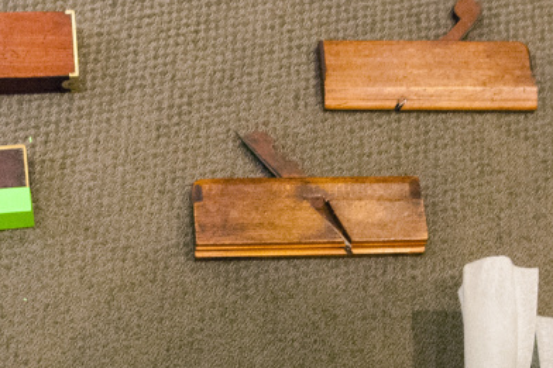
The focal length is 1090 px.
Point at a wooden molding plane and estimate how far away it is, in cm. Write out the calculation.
Pixel: (306, 213)
Endpoints: (193, 207), (425, 216)
Size in the image = √((425 − 193)² + (216 − 207)²) = 232 px
True size ≈ 24.6 cm
Depth = focal length × true size ÷ size in the image = 1090 × 24.6 ÷ 232 = 115.6 cm
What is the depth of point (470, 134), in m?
1.238
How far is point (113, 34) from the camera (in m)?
1.240
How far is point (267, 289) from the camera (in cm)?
116.6
